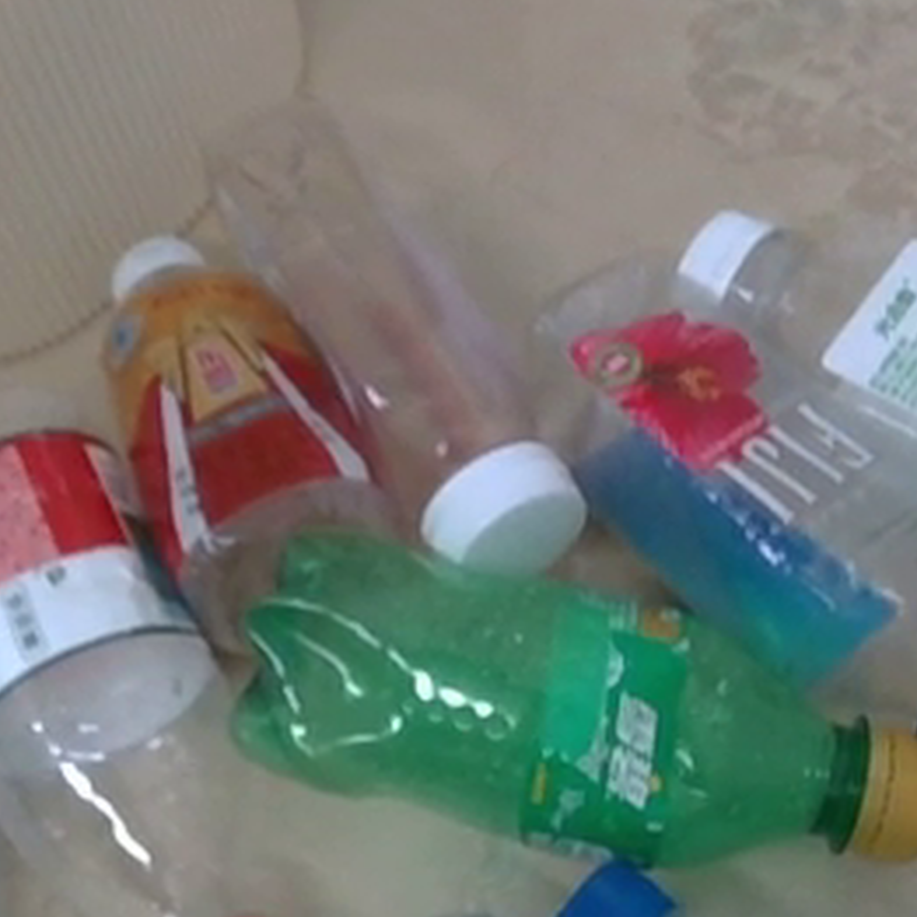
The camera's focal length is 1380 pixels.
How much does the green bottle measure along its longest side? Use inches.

The physical length of the green bottle comes to roughly 5.9 inches.

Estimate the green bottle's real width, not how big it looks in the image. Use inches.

The span of the green bottle from edge to edge is 2.2 inches.

